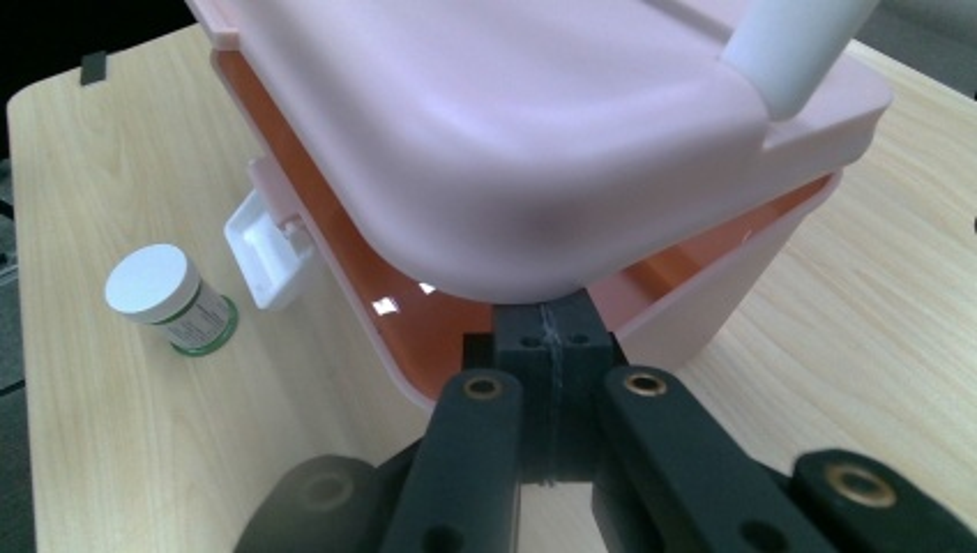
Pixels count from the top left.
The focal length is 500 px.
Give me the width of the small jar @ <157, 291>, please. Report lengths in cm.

Around 3.3 centimeters across.

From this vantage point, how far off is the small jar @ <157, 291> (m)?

Looks like 0.239 meters.

